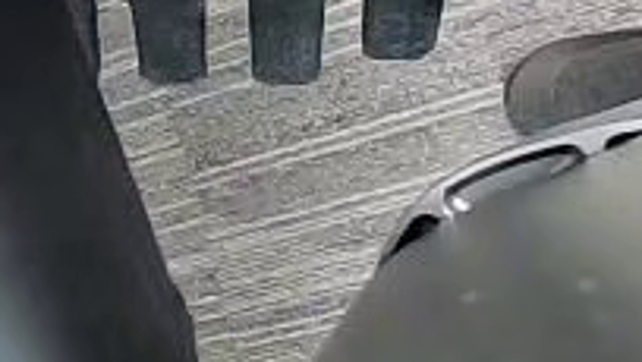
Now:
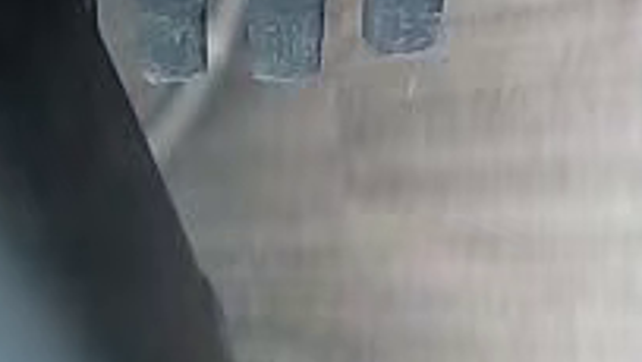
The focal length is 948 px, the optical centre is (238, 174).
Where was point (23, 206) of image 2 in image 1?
on the gripper
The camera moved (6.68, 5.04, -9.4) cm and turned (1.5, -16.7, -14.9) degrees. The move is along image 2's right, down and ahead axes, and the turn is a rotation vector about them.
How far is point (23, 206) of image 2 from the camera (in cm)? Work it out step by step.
Match in image 1: it moves with the camera, so can't triangulate
Depth by eye ≈ 6.1 cm
